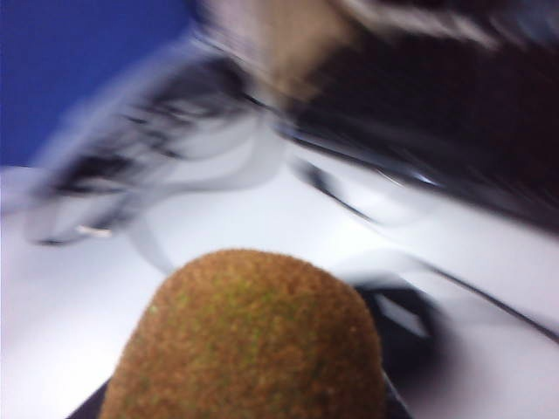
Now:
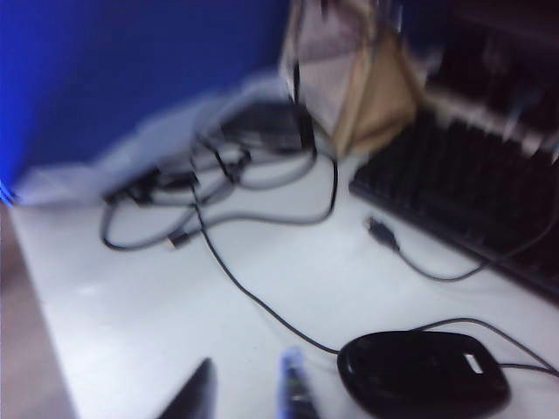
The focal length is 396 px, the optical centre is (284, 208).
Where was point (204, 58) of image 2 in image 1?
[118, 27]
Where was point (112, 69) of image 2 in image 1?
[18, 58]
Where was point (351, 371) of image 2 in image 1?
hidden
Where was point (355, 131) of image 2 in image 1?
[281, 68]
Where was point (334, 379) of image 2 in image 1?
hidden
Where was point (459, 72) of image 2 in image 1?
out of view
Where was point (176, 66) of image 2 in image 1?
[89, 42]
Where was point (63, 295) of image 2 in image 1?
out of view
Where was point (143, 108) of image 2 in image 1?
[67, 95]
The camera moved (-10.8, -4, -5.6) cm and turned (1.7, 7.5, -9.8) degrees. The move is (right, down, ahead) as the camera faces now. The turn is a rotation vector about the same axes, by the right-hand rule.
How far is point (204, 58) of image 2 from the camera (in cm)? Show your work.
In image 1: (118, 27)
Lens distortion: small
With the camera's turn undone = (118, 27) rotated by (-1.7, -7.5, 9.8) degrees = (91, -1)
Disparity in x = 91 - 204 = -113 px
Pixels from centre = 91 - 284 = -193 px
Depth = (focal length * move right - pixels from centre * move ahead) / disparity = (396 * (-10.8) - (-193) * (-5.6)) / (-113) = (-4276.8 - 1080.8) / (-113) = -5357.6 / (-113) = 47.4 cm
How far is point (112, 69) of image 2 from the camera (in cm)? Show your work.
In image 1: (18, 58)
Lens distortion: small
With the camera's turn undone = (18, 58) rotated by (-1.7, -7.5, 9.8) degrees = (-28, 6)
Disparity in x = -28 - 112 = -140 px
Pixels from centre = -28 - 284 = -312 px
Depth = (focal length * move right - pixels from centre * move ahead) / disparity = (396 * (-10.8) - (-312) * (-5.6)) / (-140) = (-4276.8 - 1747.2) / (-140) = -6024 / (-140) = 43.0 cm
